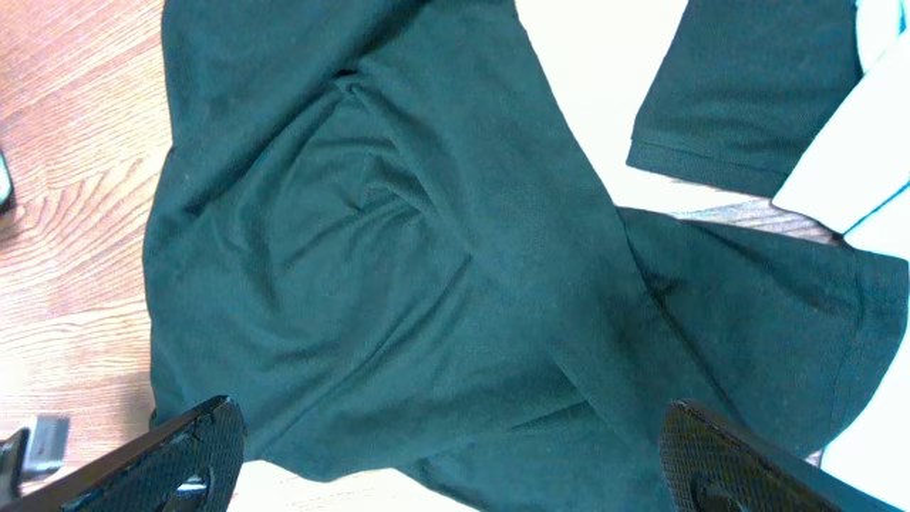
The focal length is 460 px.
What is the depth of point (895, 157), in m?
0.212
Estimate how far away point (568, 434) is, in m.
0.301
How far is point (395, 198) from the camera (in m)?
0.326
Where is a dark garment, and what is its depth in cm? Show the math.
Location: (452, 324)
Edges: (145, 255), (872, 255)
Apparent size = 872 − 145 = 727 px
Actual size ≈ 49.6 cm
Distance = focal length × actual size / apparent size = 460 × 49.6 / 727 = 31.4 cm
